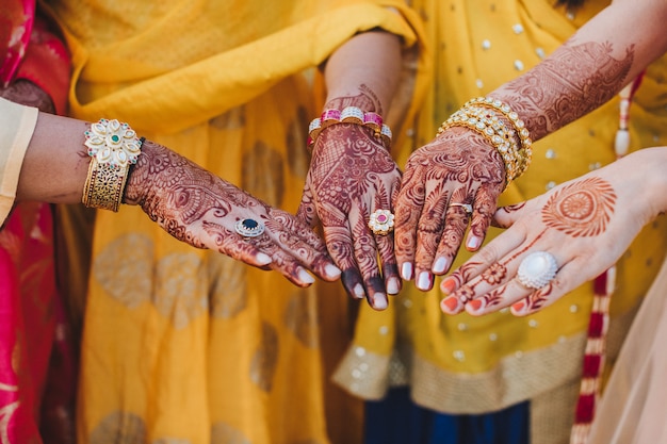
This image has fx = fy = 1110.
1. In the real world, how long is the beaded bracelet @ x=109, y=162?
about 0.064m
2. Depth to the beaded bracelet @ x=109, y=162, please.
about 0.795m
